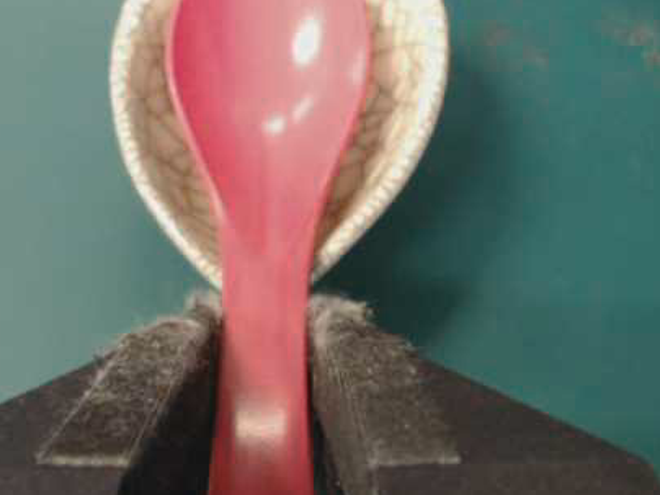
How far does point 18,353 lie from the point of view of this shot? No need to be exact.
Approximately 20 cm.
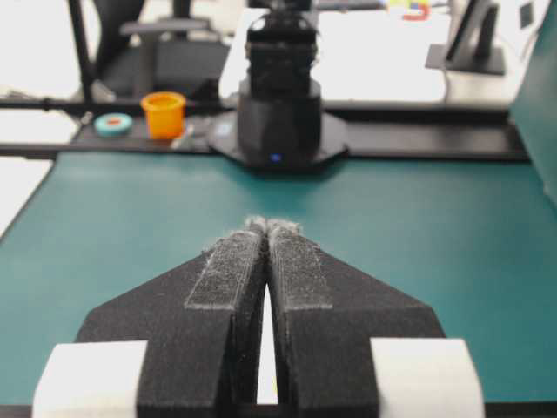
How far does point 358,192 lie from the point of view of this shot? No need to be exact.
Approximately 74 cm.
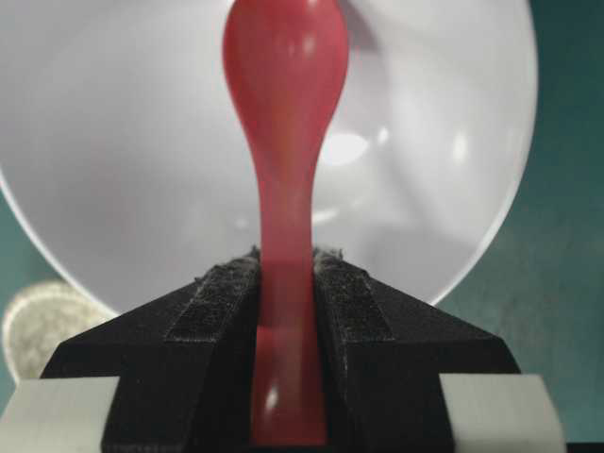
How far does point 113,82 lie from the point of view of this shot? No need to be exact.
Approximately 20 cm.
